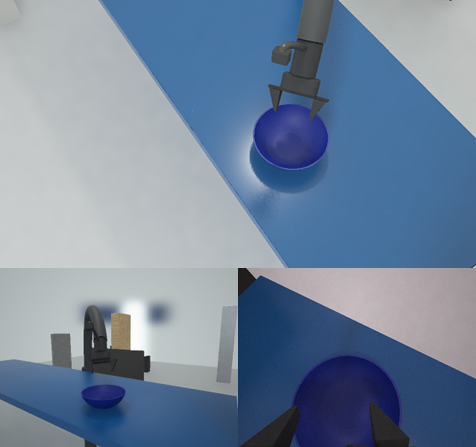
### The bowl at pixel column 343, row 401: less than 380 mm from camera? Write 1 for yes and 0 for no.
1

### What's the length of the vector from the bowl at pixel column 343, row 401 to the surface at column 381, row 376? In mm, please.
82

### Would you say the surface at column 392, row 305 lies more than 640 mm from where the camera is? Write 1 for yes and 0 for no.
1

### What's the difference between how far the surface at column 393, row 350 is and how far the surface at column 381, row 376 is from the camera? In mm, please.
52

